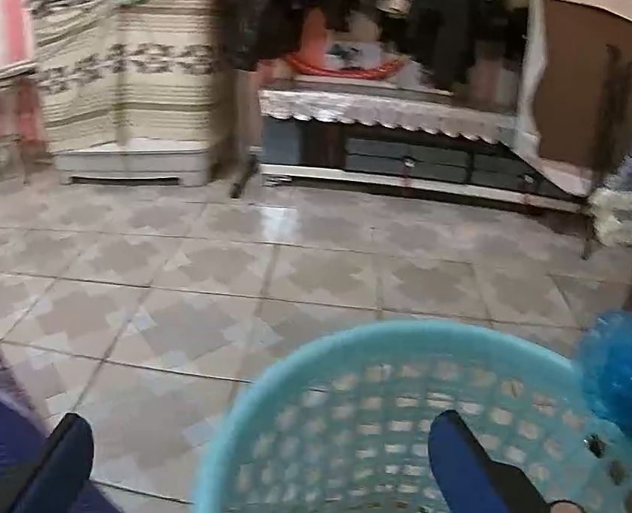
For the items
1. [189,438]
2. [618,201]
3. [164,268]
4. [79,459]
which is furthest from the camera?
[164,268]

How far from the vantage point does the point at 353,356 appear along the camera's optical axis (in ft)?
0.873

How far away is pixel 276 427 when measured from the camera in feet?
0.756

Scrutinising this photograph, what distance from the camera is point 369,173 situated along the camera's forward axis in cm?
185.8

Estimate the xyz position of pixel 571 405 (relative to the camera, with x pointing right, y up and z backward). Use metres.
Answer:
(0.161, -0.087, -0.248)

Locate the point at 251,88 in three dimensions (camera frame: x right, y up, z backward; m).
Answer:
(-0.267, 0.736, -1.935)

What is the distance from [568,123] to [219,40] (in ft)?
4.359

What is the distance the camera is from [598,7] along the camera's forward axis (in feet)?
4.078

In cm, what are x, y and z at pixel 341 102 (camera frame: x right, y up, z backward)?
(10.9, 59.8, -174.4)

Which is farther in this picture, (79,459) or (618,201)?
(618,201)

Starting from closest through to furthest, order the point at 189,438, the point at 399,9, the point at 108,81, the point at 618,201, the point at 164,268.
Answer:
the point at 618,201 < the point at 189,438 < the point at 164,268 < the point at 399,9 < the point at 108,81

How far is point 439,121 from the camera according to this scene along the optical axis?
5.683ft

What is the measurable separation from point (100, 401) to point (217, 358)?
0.269 meters

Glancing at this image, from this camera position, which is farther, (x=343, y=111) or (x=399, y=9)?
(x=343, y=111)

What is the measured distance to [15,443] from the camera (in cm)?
18.3

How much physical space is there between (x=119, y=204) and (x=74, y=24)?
30.71 inches

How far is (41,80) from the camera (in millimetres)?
1647

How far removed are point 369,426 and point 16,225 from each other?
1691 mm

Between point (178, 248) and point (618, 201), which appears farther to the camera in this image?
point (178, 248)

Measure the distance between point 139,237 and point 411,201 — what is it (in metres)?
1.064

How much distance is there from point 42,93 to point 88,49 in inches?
12.28

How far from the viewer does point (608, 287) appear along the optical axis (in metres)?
1.377

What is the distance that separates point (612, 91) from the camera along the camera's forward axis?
1.374m
